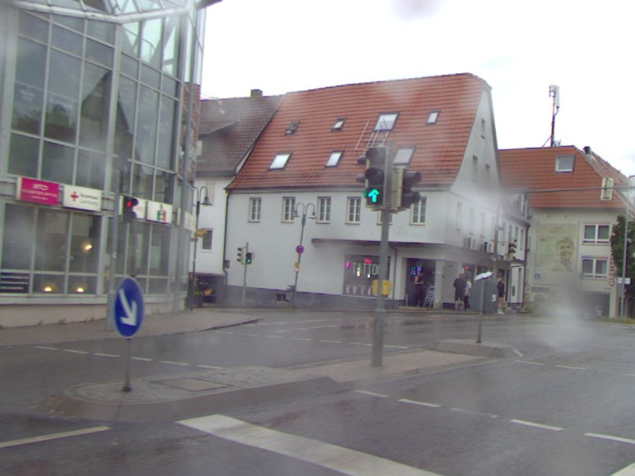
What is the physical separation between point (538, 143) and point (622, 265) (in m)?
12.8

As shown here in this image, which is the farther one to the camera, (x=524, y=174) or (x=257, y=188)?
(x=524, y=174)

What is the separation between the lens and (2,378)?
13215 millimetres

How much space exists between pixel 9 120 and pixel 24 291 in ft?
10.9

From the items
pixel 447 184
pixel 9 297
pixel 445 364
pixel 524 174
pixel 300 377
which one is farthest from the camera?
pixel 524 174

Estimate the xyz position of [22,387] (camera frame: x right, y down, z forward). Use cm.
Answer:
(-604, 293, 1356)

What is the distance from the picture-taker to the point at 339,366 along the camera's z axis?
29.4 feet

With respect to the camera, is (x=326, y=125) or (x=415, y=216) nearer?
(x=415, y=216)

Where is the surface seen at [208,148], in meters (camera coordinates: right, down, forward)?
(-6.48, -5.14, 40.16)

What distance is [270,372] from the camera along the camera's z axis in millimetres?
7829

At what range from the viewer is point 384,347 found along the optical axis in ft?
36.7

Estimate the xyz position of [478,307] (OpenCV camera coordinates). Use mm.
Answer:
(2862, 1187, 11914)

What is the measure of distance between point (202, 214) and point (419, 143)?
13.1 meters

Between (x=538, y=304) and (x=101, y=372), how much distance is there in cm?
3309

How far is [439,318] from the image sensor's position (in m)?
33.9

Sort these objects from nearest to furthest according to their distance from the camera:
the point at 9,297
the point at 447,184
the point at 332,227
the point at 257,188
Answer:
1. the point at 9,297
2. the point at 447,184
3. the point at 332,227
4. the point at 257,188

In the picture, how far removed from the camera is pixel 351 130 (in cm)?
3746

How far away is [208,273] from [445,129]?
1602cm

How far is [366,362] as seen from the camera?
9.56m

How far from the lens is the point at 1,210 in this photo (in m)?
13.1

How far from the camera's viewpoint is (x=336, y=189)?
34727 millimetres

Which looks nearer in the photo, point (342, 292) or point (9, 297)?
point (9, 297)

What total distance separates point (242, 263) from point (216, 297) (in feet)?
13.5
